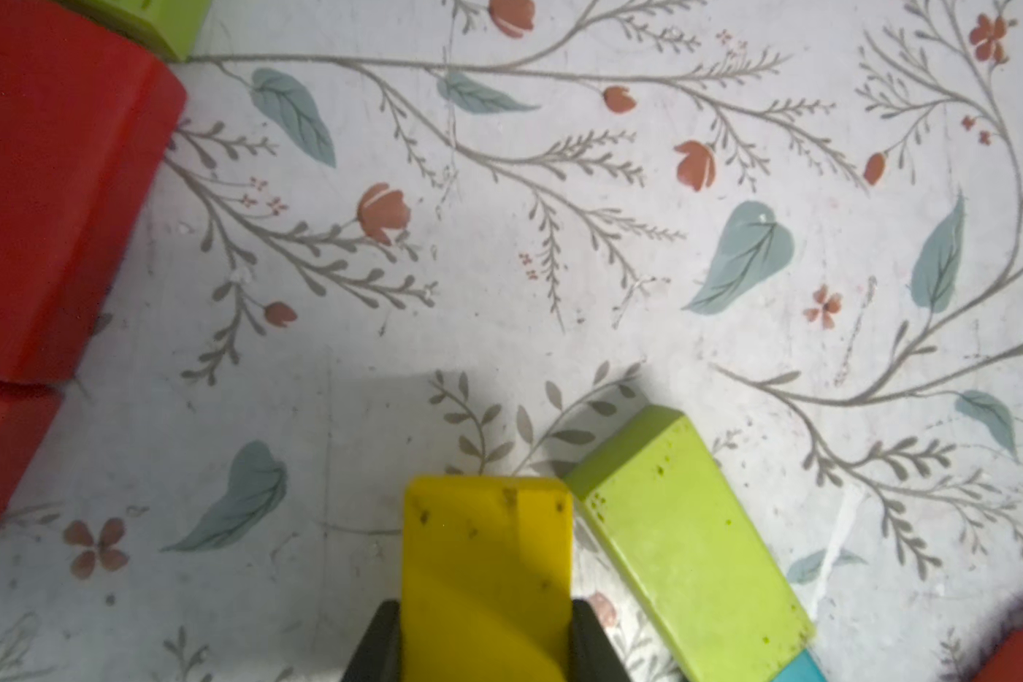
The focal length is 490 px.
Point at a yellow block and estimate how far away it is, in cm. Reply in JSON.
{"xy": [485, 550], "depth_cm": 8.0}
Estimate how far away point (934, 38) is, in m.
0.13
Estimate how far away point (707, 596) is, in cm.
10.9
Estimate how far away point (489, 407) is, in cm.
11.4
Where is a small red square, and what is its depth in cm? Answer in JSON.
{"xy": [4, 234], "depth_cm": 8.3}
